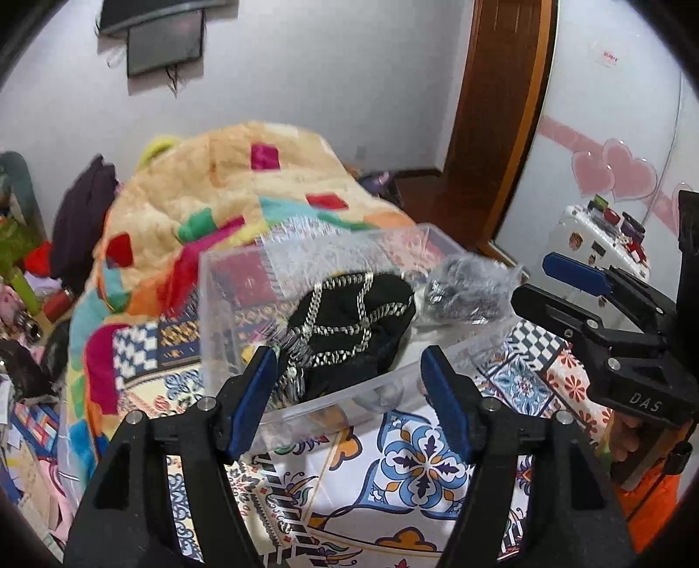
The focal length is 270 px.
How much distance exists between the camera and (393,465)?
0.162m

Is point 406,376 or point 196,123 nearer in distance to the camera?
point 406,376

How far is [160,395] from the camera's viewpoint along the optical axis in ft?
0.575

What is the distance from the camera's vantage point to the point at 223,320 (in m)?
0.218

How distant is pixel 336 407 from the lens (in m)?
0.135

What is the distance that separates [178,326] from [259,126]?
0.669 m

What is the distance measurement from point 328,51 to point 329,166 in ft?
3.433

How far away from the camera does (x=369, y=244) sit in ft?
1.050

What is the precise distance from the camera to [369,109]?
1540mm

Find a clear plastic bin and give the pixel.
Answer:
[227, 306]

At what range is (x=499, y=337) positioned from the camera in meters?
0.194

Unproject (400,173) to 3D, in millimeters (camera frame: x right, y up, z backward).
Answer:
(412, 900, -2065)

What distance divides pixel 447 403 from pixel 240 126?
2.766ft

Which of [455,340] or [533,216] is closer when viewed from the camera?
[455,340]

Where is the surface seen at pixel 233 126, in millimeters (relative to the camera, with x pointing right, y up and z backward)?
(-348, 460, -645)

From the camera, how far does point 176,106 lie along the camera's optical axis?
932 millimetres

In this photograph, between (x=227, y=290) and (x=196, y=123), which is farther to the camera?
(x=196, y=123)

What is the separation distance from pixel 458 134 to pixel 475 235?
95.1cm
